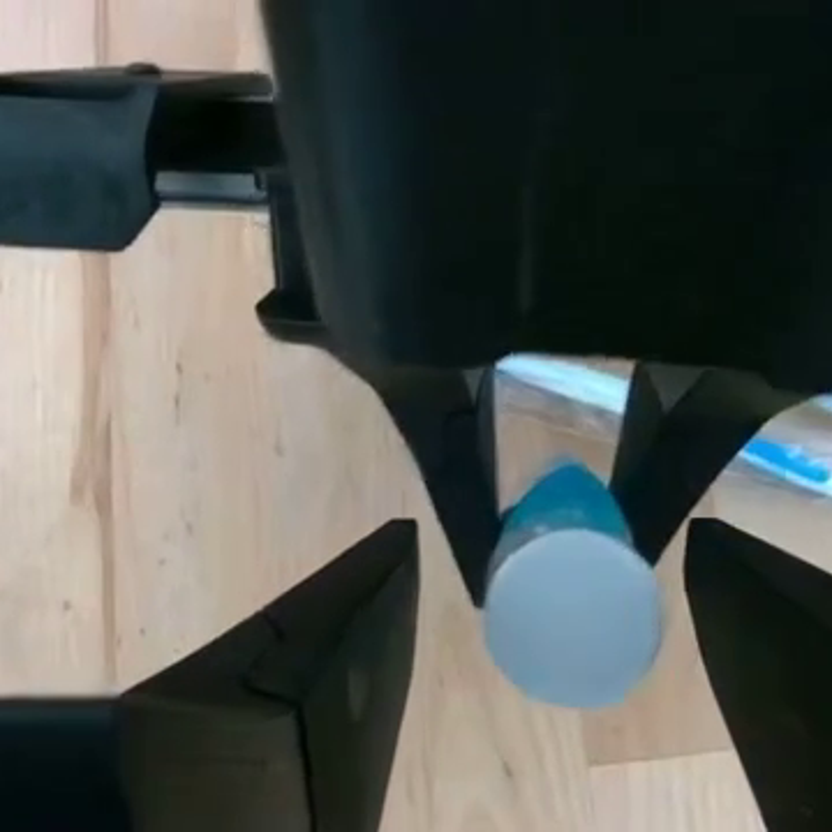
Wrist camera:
If only the left half of the picture were kept, would the white cap at (572,611) be cropped out?
Yes.
Where should a highlight box go to cover the white cap at (572,611), right or left?
Right.
